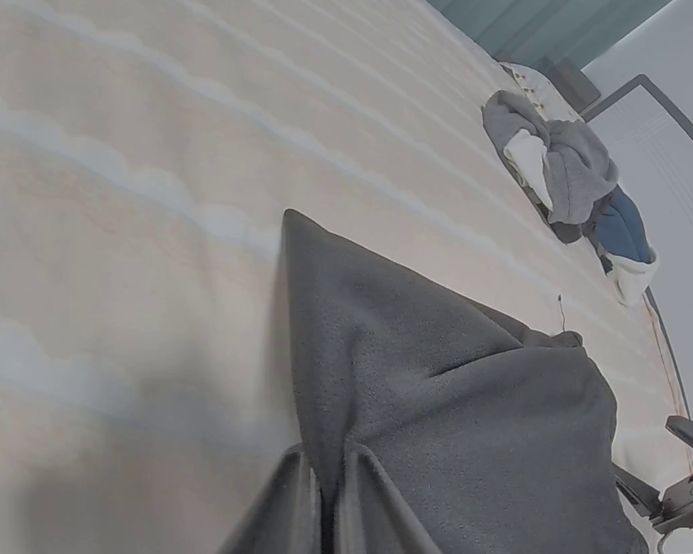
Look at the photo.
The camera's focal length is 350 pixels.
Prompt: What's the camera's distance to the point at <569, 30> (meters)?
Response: 1.23 m or so.

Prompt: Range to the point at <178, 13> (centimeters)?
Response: It's about 17 cm away.

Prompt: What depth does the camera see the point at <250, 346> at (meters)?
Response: Depth: 0.12 m.

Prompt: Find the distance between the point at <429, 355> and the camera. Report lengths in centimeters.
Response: Close to 15 cm.

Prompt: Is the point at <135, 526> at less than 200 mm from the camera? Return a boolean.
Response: true

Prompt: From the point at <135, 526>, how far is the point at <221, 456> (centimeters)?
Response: Just about 3 cm.

